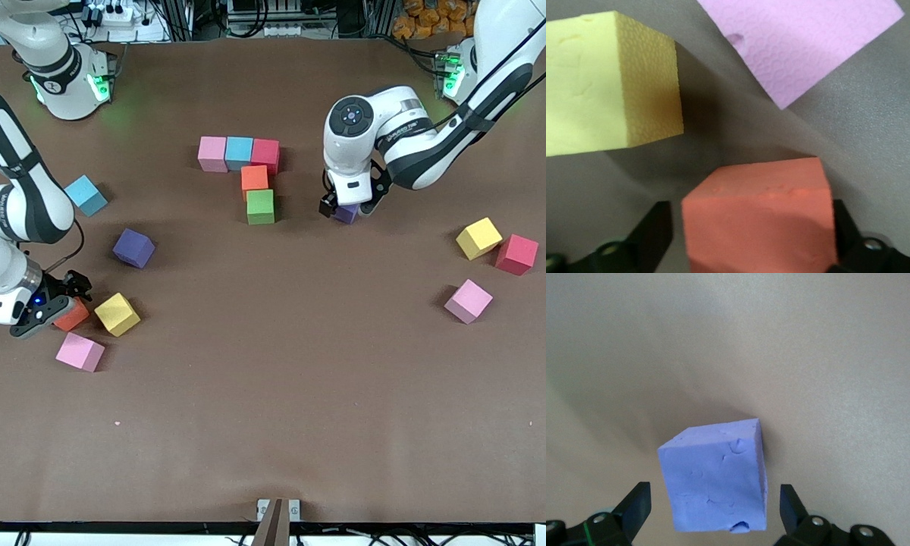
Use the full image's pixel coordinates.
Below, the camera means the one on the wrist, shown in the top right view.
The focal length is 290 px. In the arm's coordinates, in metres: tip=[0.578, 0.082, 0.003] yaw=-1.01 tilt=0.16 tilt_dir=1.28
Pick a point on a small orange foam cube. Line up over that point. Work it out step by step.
Small orange foam cube: at (758, 218)
Where the gripper would land: (750, 205)
Error right in the image: about 0.012 m
Error up in the image: about 0.013 m (as if seen from straight overhead; perspective puts the point's pixel below the landing spot)
Image right, in the arm's axes = (cos(yaw), sin(yaw)) = (cos(-1.01), sin(-1.01)) = (0.532, -0.847)
Image up, in the arm's axes = (-sin(yaw), cos(yaw)) = (0.847, 0.532)
Move = error right * image right + error up * image up = 0.012 * (0.532, -0.847) + 0.013 * (0.847, 0.532) = (0.017, -0.003) m
New position = tip + move = (0.578, 0.082) + (0.017, -0.003) = (0.595, 0.079) m
Length of the move = sqrt(0.017^2 + (-0.003)^2) = 0.017 m
Lined up before moving (within 0.02 m)? 0.017 < 0.02, so yes
